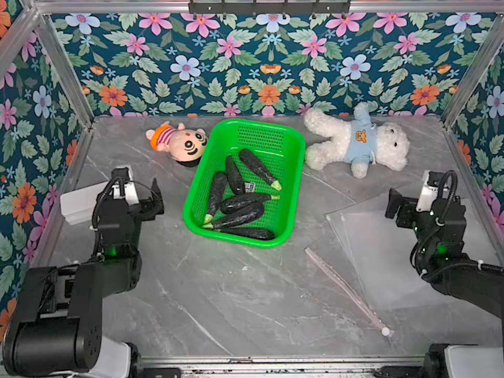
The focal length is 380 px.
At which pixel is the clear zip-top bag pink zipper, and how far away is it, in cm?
(357, 298), 86.1 cm
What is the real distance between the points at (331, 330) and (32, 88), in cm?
94.4
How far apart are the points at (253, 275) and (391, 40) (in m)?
0.730
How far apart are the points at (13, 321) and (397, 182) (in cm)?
93.8
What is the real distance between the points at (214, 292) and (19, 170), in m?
0.565
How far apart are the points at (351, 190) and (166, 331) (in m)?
0.593
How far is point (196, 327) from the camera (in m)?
0.829
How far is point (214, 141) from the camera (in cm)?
105.9
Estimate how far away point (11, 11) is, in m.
0.889
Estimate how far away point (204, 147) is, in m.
1.050
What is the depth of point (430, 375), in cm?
67.6
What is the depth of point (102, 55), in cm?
107.9
